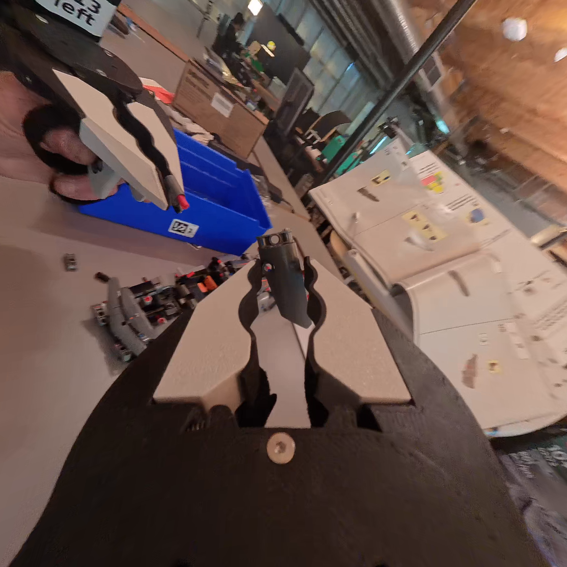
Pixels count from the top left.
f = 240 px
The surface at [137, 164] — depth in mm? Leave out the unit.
153
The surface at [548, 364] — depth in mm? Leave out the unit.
351
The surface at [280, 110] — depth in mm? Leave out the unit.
1590
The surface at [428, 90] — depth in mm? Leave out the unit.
4763
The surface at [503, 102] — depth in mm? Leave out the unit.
4621
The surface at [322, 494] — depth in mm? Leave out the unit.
43
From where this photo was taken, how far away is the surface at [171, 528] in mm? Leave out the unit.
39
